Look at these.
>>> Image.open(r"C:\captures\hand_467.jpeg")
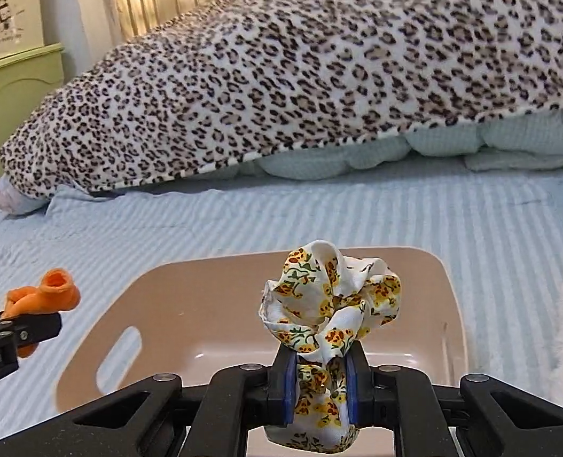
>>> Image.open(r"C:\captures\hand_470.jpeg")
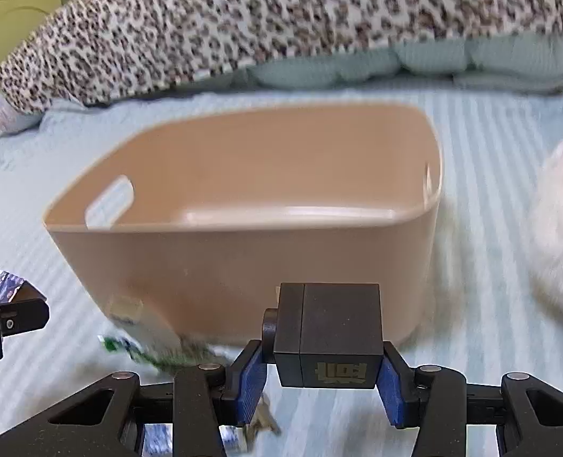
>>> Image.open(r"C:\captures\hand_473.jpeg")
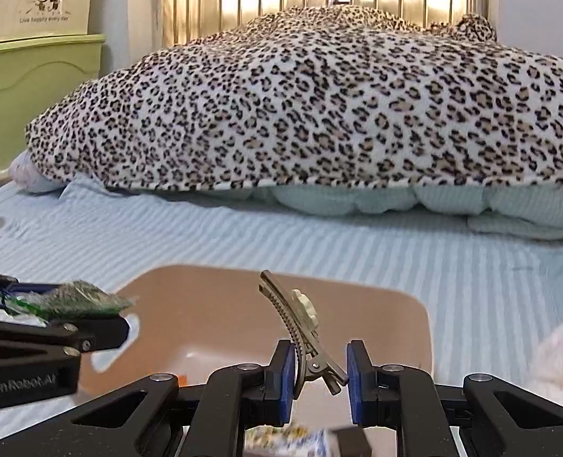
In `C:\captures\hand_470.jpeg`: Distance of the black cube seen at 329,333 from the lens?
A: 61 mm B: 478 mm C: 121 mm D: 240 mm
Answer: C
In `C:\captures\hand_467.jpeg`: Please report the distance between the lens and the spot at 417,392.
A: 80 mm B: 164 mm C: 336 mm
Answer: A
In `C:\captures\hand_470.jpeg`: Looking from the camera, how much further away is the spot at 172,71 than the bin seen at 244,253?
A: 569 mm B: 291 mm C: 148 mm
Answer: A
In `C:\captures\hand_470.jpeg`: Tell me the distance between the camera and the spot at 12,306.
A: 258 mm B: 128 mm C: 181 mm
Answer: C
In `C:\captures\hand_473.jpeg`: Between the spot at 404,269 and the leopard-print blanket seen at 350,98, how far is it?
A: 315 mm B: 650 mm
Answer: A
